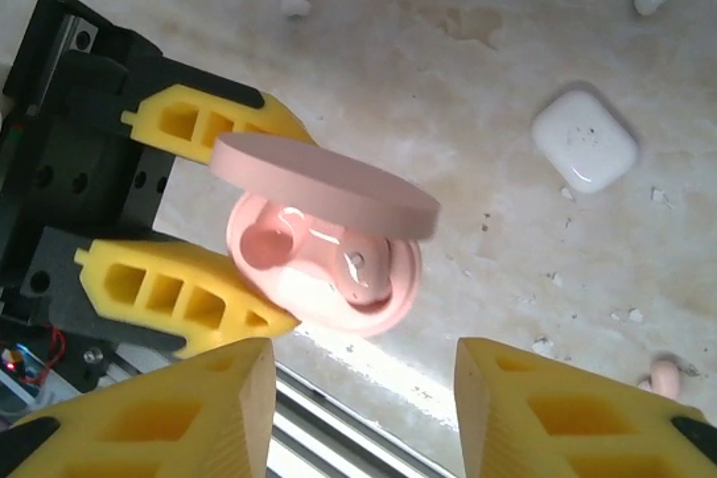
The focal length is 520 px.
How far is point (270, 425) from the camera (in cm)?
9.1
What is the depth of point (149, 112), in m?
0.148
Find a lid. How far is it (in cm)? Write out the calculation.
Pixel: (330, 186)
Edge pixels: (215, 146), (436, 223)
Size in the image = √((436 − 215)² + (223 − 146)²) = 234 px
Physical size ≈ 5.4 cm
Distance from the camera = focal length × physical size / size in the image = 520 × 5.4 / 234 = 12.0 cm
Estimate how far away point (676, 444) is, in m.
0.058
